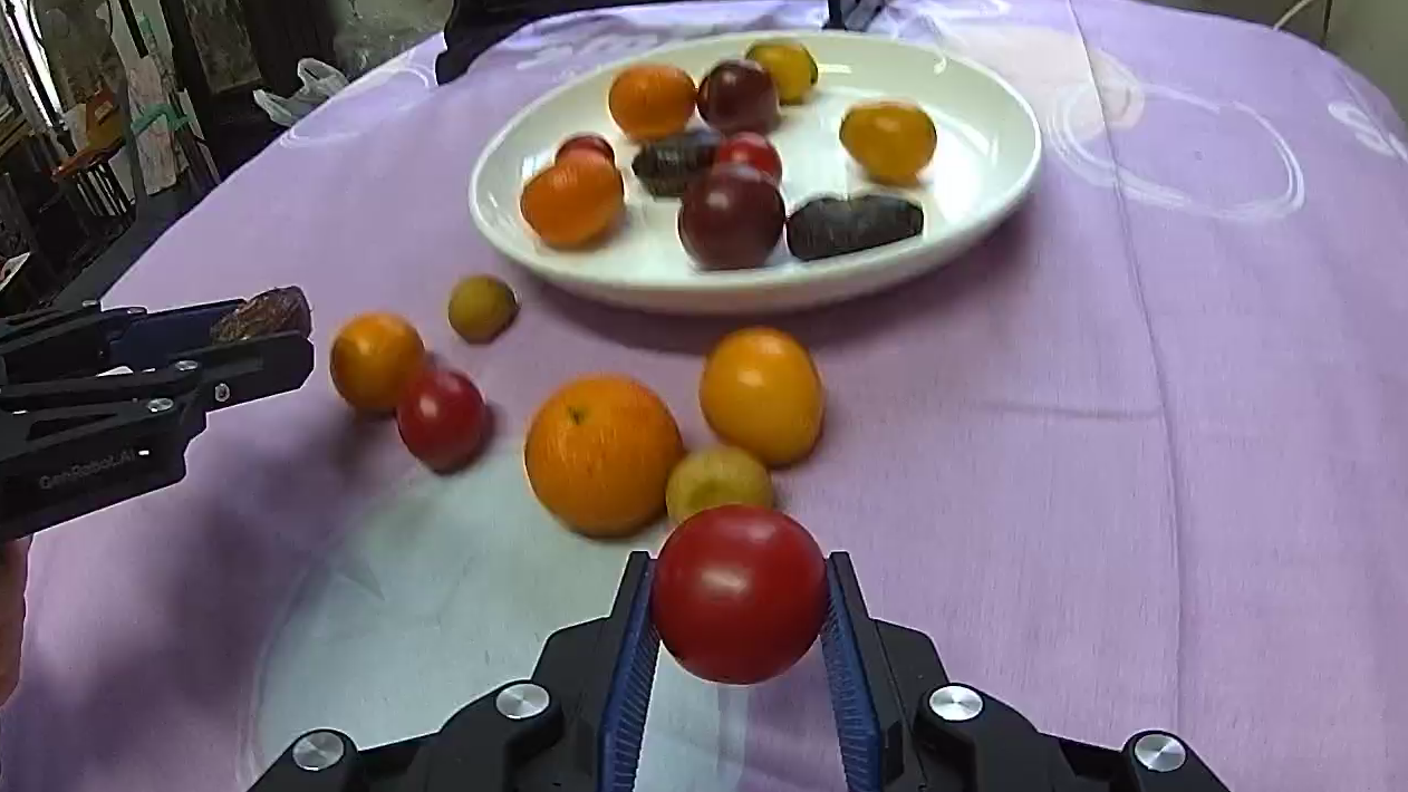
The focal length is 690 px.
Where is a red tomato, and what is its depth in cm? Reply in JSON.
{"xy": [739, 595], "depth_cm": 10.1}
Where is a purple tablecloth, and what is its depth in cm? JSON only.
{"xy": [1241, 422], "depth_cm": 18.3}
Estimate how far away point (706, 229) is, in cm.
23.1
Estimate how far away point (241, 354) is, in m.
0.163
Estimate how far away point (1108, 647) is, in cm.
14.7
